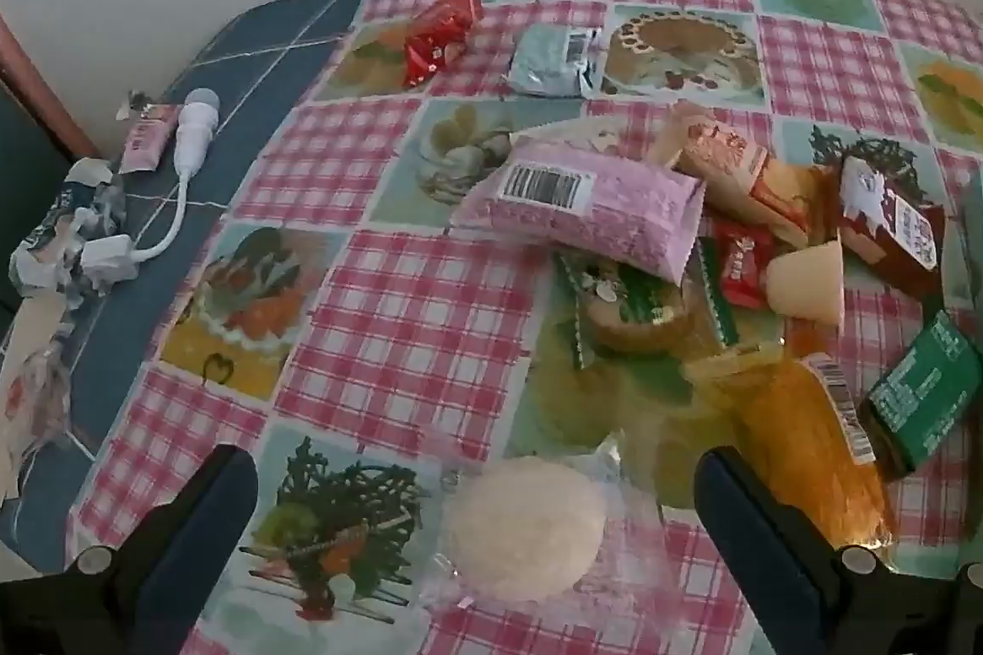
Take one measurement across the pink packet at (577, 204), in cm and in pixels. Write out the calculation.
Actual span ≈ 9.6 cm
Endpoints: (483, 182), (696, 232)
Span in pixels = √((696 − 483)² + (232 − 182)²) = 219 px
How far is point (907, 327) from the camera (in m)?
0.185
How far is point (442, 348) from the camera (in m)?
0.250
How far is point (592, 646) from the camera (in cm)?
16.1
